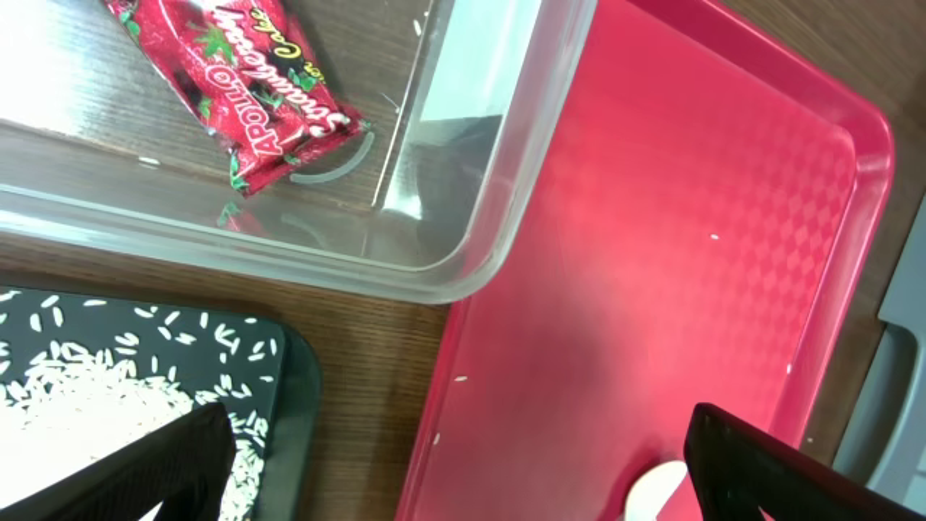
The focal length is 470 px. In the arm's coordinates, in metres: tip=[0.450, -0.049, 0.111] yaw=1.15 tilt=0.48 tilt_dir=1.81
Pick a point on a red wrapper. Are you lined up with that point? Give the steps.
Red wrapper: at (226, 48)
Where the gripper would land: (355, 294)
Gap right in the picture ≈ -0.043 m
Gap up in the picture ≈ 0.089 m
Picture right, in the arm's axes = (cos(yaw), sin(yaw)) = (cos(1.15), sin(1.15)) = (0.408, 0.913)
Picture up, in the arm's axes = (-sin(yaw), cos(yaw)) = (-0.913, 0.408)
Move = gap right × picture right + gap up × picture up = -0.043 × (0.408, 0.913) + 0.089 × (-0.913, 0.408) = (-0.099, -0.003) m
New position = tip + move = (0.450, -0.049) + (-0.099, -0.003) = (0.351, -0.052) m
Distance to move = √((-0.099)² + (-0.003)²) = 0.099 m
Lined up (within 0.02 m)? 0.099 ≥ 0.02, so no
